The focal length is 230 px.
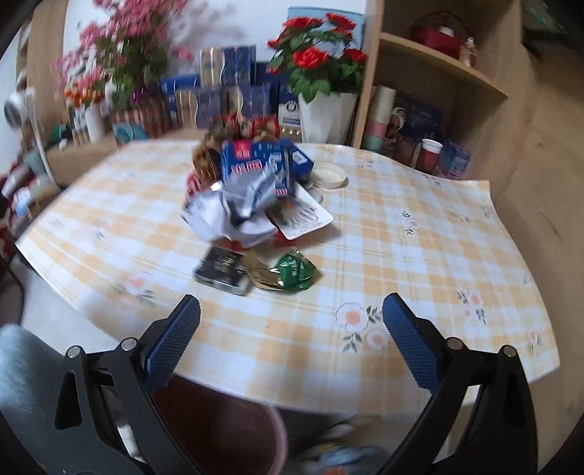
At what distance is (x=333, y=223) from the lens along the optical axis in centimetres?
35.5

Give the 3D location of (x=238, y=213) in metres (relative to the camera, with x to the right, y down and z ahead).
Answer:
(-0.060, -0.027, 0.247)

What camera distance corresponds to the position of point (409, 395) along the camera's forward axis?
168 millimetres

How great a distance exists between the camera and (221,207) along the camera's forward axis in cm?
23.3

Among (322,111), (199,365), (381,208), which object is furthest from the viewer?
(322,111)

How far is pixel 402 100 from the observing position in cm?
59.6

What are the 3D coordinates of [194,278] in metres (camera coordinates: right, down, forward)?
(-0.119, 0.051, 0.258)

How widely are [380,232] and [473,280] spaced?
0.615ft

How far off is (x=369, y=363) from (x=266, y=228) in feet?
0.61

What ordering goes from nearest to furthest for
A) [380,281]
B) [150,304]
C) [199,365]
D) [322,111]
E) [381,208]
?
1. [199,365]
2. [150,304]
3. [380,281]
4. [381,208]
5. [322,111]

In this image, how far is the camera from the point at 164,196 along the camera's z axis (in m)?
0.38

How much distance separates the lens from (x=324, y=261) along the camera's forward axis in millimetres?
297

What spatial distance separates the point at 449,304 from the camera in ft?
0.82

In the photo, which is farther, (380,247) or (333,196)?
(333,196)

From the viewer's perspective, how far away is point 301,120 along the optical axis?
23.62 inches

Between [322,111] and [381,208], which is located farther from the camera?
[322,111]

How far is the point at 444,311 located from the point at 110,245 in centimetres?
50.2

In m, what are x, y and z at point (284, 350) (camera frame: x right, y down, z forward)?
(-0.007, 0.113, 0.206)

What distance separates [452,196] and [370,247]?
0.37 meters

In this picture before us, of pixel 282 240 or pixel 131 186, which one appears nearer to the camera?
pixel 282 240

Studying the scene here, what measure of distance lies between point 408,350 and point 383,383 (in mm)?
147

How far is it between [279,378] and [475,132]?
849mm

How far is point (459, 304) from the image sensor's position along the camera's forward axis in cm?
25.0
